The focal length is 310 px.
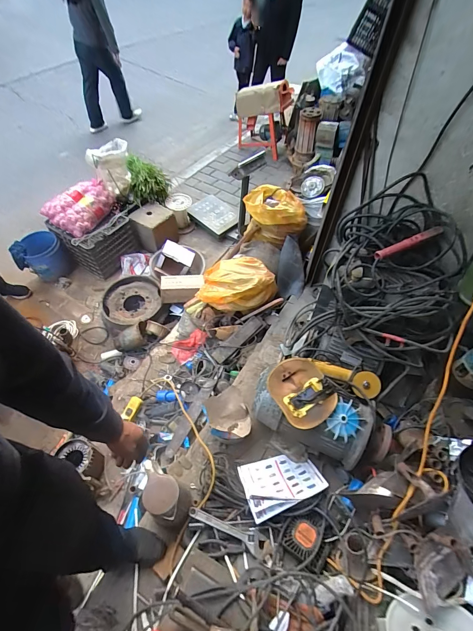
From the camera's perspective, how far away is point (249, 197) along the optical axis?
6.364ft

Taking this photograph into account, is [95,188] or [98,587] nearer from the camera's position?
[98,587]

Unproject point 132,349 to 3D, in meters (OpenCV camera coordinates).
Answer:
(-0.656, 0.214, 1.977)

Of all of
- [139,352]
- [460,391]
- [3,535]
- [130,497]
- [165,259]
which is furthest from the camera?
[165,259]

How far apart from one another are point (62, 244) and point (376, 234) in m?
2.316

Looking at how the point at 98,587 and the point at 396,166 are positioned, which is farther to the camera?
the point at 396,166

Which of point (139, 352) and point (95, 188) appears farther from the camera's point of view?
point (95, 188)

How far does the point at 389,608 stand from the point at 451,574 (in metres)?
0.207

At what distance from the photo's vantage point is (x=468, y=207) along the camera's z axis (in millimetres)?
1190

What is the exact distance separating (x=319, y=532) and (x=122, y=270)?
2135mm

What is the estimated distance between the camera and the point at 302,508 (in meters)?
1.123

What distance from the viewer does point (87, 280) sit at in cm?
252.5

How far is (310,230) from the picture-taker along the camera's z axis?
1.931 m

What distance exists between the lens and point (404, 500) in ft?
3.248

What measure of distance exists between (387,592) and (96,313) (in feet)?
7.097

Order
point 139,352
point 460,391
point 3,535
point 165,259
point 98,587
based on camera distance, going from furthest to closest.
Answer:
point 165,259
point 139,352
point 460,391
point 98,587
point 3,535

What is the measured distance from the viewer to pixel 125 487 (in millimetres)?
1398

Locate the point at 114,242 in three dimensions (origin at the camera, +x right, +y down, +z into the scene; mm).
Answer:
(-941, -559, 2408)

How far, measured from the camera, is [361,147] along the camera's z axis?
4.079 feet

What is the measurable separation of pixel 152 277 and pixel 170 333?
0.610 m

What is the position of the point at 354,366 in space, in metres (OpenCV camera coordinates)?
(0.503, 0.217, 1.333)

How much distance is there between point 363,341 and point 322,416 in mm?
395

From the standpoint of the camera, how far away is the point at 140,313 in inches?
82.63
